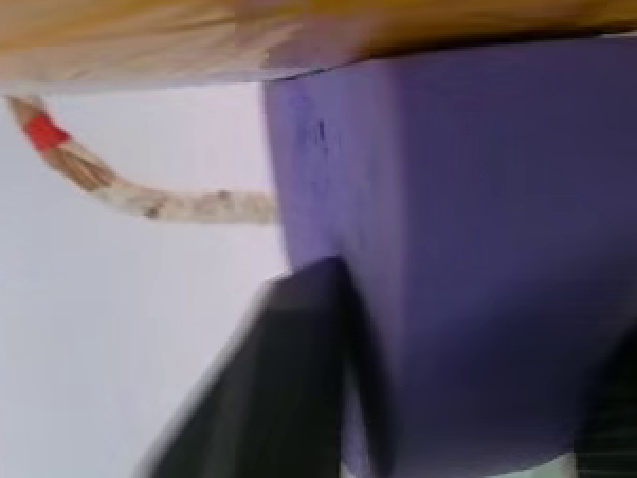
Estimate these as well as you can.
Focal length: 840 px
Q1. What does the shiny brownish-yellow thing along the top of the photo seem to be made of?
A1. It looks like wood with a glossy finish, though the view is too close to be certain.

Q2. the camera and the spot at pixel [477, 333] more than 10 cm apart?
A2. No.

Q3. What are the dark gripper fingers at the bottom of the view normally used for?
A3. Grasping and holding objects

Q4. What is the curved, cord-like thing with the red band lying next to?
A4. The purple block

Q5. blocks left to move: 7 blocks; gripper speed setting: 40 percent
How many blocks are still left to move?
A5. There are 7 blocks left to move.

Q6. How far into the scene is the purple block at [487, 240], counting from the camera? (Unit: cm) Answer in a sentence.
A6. Measured from the camera, the purple block at [487, 240] is 6.7 cm away.

